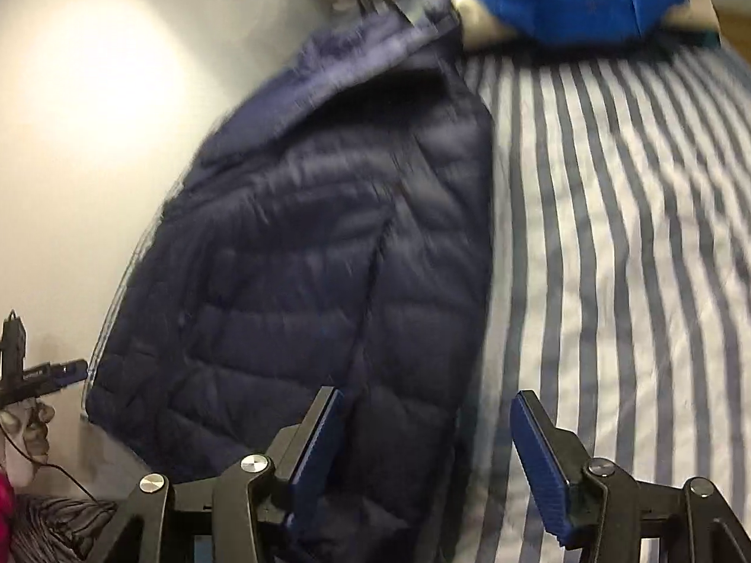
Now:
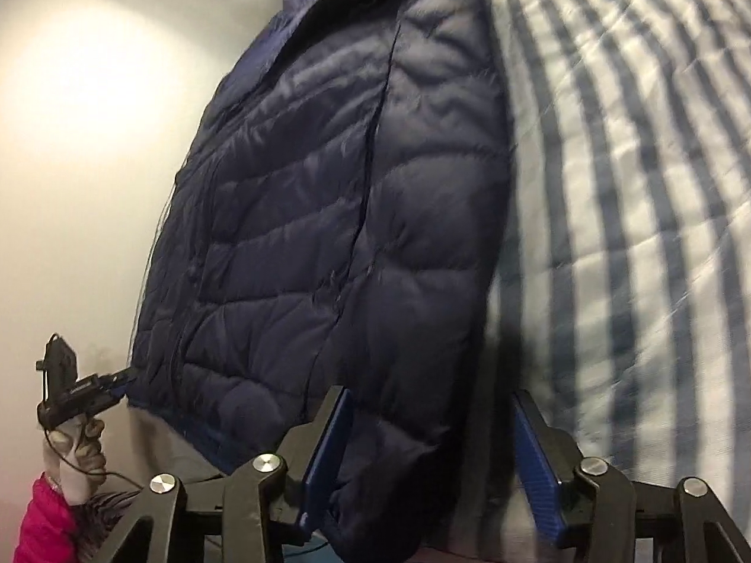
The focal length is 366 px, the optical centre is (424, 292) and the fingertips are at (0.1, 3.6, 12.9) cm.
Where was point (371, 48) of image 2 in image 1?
[382, 164]
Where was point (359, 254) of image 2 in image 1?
[356, 369]
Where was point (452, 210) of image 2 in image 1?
[438, 361]
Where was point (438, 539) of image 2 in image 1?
out of view
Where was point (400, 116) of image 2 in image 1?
[403, 253]
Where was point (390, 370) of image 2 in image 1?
[377, 464]
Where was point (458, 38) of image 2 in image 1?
[461, 191]
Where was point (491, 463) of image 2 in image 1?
[440, 534]
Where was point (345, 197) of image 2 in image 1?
[346, 311]
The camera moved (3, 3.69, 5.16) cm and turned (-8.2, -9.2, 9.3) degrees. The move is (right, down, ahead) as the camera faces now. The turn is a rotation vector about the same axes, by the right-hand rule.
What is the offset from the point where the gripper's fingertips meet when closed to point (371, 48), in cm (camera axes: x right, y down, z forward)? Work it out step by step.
Same point in image 1: (382, 164)
Lens distortion: too large to triangulate
Depth ≈ 22.8 cm
Right of the camera ≈ -4.0 cm
Down from the camera ≈ -18.2 cm
Offset = (right, down, depth) - fingertips = (-4.0, -18.2, 22.8) - (0.1, 3.6, 12.9) = (-4.1, -21.8, 9.9) cm
Would the fingertips close on that exact spot? no
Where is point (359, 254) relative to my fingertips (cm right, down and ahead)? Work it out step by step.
Same point in image 1: (356, 369)
Lens distortion: small
Corrected for the turn = (356, 369) rotated by (8.2, 9.2, -9.3) degrees = (425, 320)
Shift in x = 425 - 359 = 66 px
Pixels from centre = 425 - 424 = 1 px
Depth = (focal length × move right - pixels from centre × move ahead) / shift = (366 × 3 - 1 × 5.16) / 66 = (1098 - 5.16) / 66 = 1092.84 / 66 = 16.6 cm
Right of the camera = (x - centre x) × depth / focal length = (359 - 424) × 16.6 / 366 = -2.9 cm
Down from the camera = (y - centre y) × depth / focal length = (254 - 292) × 16.6 / 366 = -1.7 cm
Offset = (right, down, depth) - fingertips = (-2.9, -1.7, 16.6) - (0.1, 3.6, 12.9) = (-3.0, -5.3, 3.7) cm
Would the fingertips close on that exact spot? no
